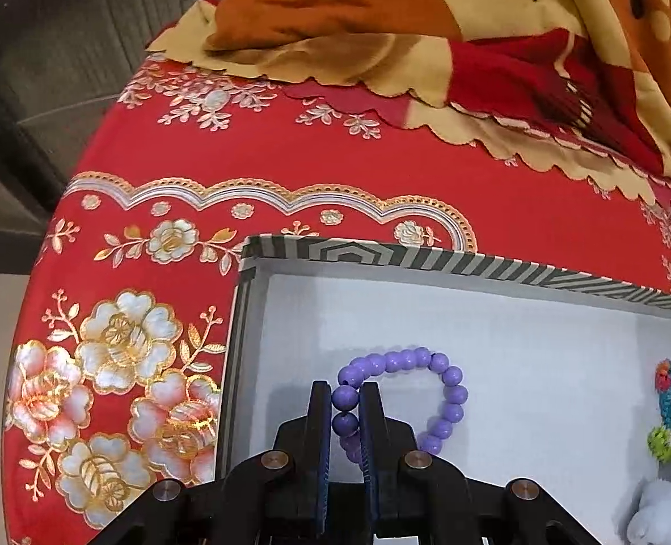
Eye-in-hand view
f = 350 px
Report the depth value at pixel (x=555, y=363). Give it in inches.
6.4 inches.
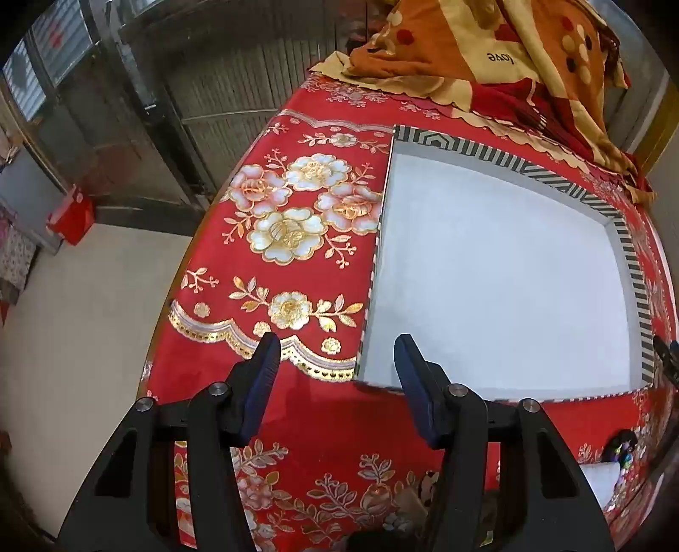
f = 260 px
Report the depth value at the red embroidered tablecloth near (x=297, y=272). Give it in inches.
7.7 inches.
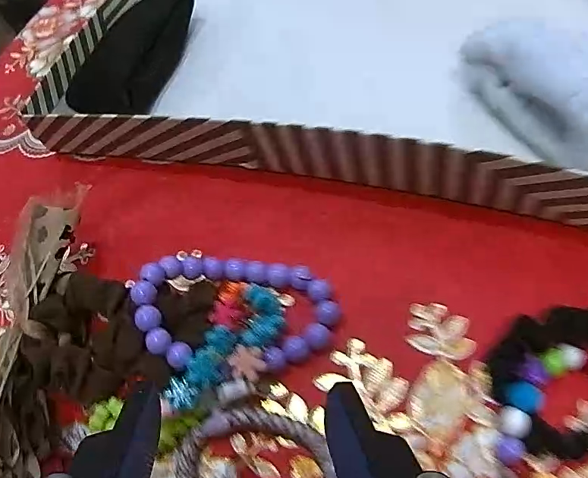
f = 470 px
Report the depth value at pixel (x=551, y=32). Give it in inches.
6.8 inches.
